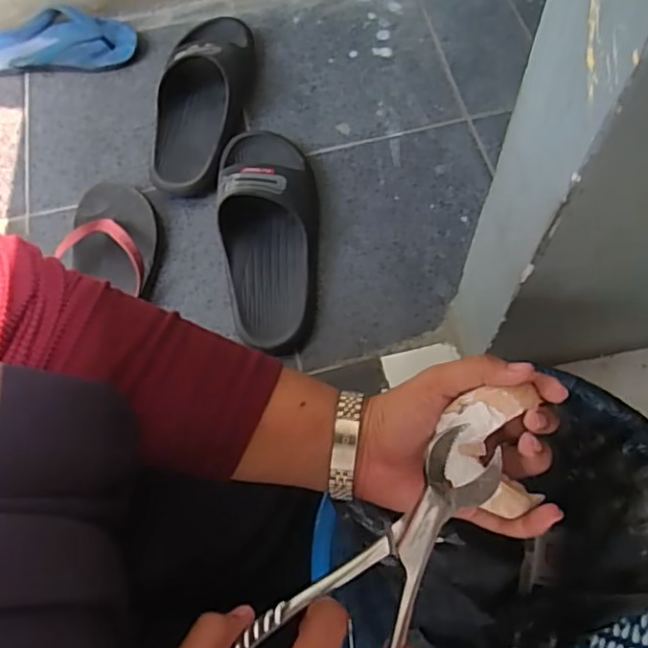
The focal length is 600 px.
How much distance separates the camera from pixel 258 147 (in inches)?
29.68

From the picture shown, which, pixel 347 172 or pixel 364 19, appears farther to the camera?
pixel 364 19

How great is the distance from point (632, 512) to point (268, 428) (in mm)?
241

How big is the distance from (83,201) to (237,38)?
30.2 cm

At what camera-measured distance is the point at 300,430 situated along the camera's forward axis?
0.343m

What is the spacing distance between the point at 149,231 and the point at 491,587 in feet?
1.807

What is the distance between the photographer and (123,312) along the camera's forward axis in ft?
1.108

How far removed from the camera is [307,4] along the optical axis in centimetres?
87.2

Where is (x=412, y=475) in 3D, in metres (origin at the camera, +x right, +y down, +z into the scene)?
(0.051, 0.085, 0.343)

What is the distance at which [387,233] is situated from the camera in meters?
0.728

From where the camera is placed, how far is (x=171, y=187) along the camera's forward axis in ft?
2.476

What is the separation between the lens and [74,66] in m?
0.856

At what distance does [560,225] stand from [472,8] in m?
0.657

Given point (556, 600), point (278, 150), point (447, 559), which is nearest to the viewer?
point (447, 559)

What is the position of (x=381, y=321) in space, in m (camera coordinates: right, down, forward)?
(0.066, -0.004, 0.684)

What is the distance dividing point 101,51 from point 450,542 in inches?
31.54

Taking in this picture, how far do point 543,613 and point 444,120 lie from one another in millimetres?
589

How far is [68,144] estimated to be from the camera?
32.02 inches

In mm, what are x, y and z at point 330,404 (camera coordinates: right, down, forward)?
(4, 45, 351)

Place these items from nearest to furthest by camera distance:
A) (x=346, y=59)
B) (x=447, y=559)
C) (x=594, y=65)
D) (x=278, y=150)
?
(x=594, y=65) < (x=447, y=559) < (x=278, y=150) < (x=346, y=59)

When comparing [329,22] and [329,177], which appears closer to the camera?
[329,177]

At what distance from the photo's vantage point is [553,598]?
0.493m

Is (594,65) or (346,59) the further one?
(346,59)
